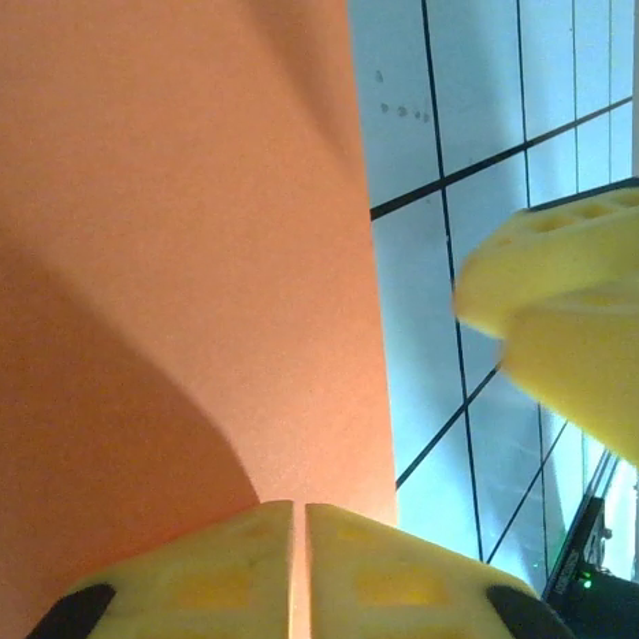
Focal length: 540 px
Prompt: To point the jaws dead-on at the orange sheet located at (118, 329), how much should they move horizontally and vertically in the gripper frame (millimetres)?
Response: left: 36, then up: 25

Prompt: Along the gripper's pointing direction, would the orange sheet located at (118, 329) lie beyond a 60 mm advance?
Response: no

